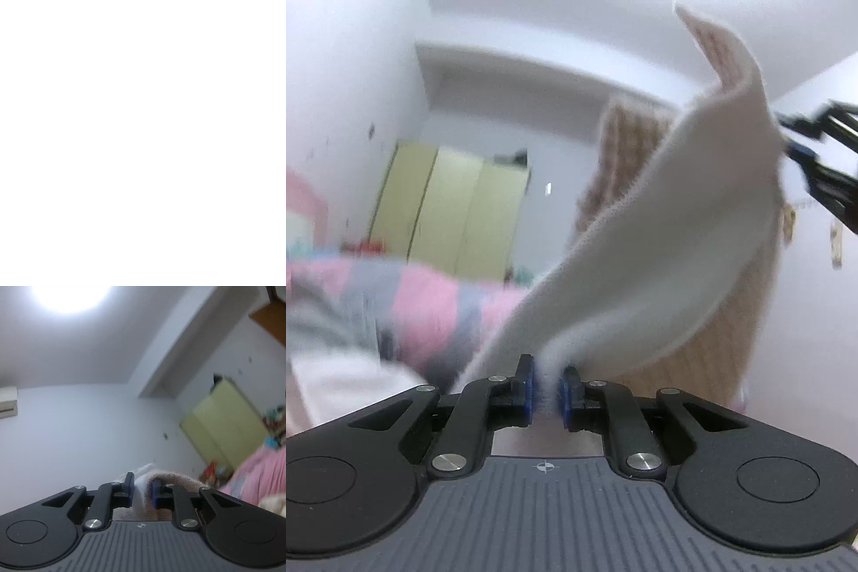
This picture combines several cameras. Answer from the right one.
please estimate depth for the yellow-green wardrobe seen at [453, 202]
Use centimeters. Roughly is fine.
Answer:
Roughly 219 centimeters.
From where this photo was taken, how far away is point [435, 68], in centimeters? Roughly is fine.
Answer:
218 centimeters, roughly.
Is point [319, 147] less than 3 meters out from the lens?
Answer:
Yes
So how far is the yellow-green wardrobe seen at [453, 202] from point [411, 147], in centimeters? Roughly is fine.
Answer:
About 58 centimeters, straight-line.
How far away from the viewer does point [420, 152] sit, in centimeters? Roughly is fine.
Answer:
About 213 centimeters.
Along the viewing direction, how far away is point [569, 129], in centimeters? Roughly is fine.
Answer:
Estimated at 277 centimeters.
